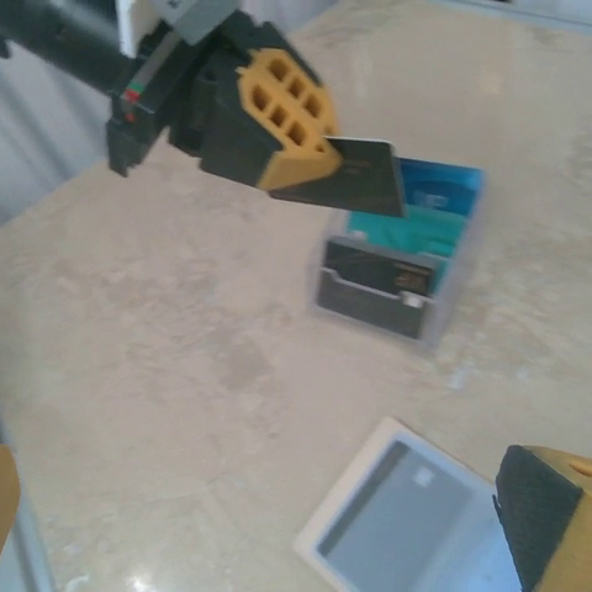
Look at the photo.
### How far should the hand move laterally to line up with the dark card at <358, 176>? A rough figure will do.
5 cm right or so.

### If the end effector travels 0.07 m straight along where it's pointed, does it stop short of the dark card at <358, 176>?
Yes.

